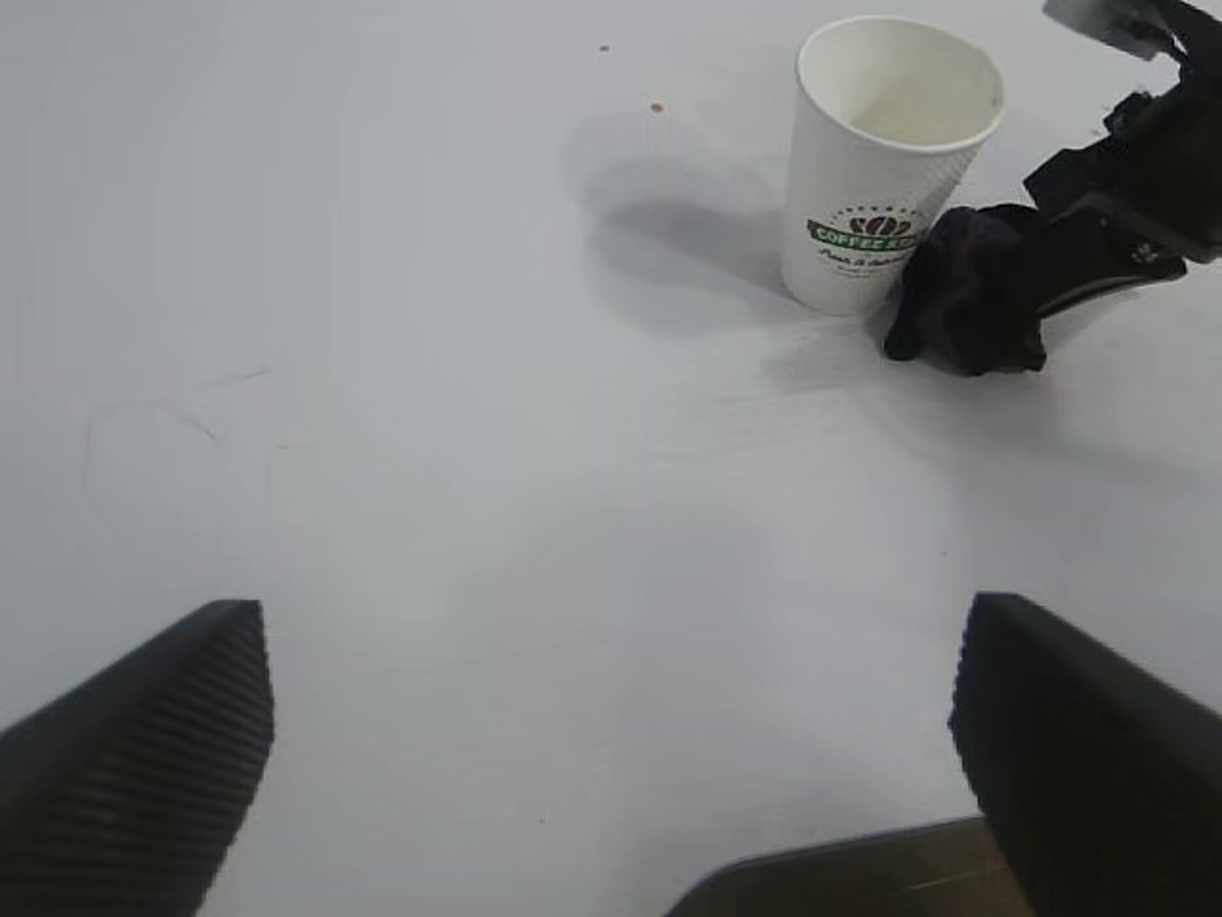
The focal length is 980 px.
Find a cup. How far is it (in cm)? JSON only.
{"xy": [902, 104], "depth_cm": 42.6}
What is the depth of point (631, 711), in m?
0.364
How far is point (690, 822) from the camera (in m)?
0.343
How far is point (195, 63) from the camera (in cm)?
55.1
